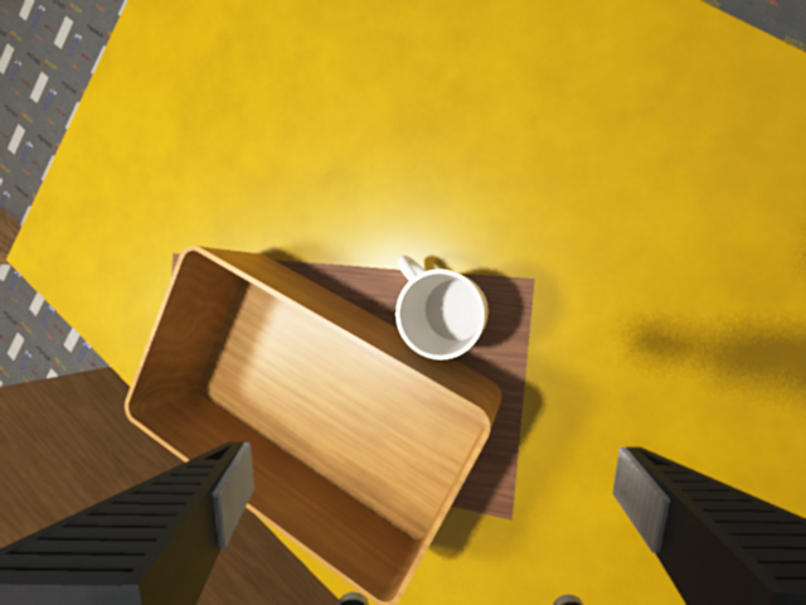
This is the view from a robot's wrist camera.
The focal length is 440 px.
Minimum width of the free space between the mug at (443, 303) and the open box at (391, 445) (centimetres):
0.9
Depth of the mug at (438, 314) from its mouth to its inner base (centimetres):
7.8
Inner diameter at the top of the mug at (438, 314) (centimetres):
7.7
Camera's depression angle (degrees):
72
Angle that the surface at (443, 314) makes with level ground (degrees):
0
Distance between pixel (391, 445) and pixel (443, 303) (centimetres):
17.8
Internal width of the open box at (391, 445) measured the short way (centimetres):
20.5
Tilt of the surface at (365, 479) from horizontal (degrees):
0
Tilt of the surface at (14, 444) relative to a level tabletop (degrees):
90
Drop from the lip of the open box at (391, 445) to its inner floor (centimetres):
10.6
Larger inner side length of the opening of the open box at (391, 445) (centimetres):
35.0
